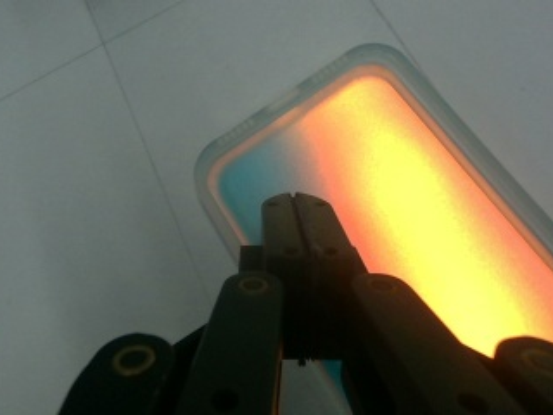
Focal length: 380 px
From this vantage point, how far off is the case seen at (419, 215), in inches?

4.4

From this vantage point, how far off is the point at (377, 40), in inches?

4.9

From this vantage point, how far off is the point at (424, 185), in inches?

4.4

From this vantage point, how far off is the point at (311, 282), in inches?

2.9

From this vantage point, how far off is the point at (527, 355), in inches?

2.2

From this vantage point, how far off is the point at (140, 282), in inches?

4.6

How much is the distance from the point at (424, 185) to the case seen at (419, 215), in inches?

0.4

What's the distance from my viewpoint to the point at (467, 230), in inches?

4.3

